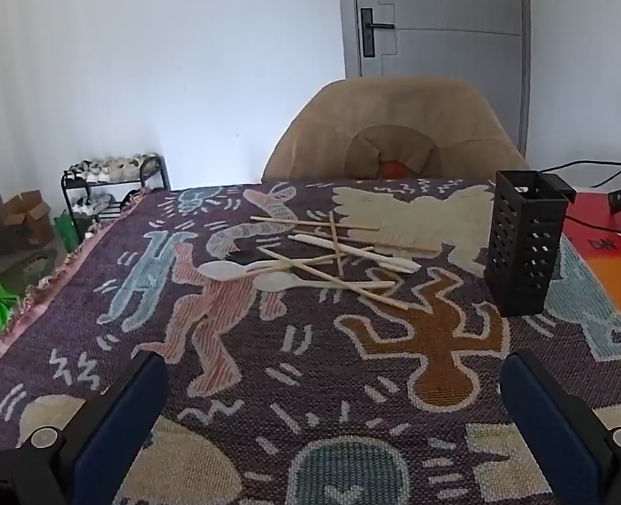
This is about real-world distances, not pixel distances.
1. Find the distance between the spot at <344, 20> and the spot at <216, 307>.
1591 mm
2. From the camera's point of view, which is nearer: the spot at <344, 20> or the spot at <385, 306>?
the spot at <385, 306>
3. The spot at <463, 409> — depth?
260 mm
4. In this photo, does the spot at <216, 307> lie less than 600 mm from the point the shot was taken from? Reply YES or NO.
YES
5. Depth to the spot at <105, 441>, please.
75 mm
6. which is deeper the spot at <461, 102> or the spot at <387, 55>
the spot at <387, 55>
7. How far from the spot at <387, 55> is the spot at <461, 102>?
1040 mm
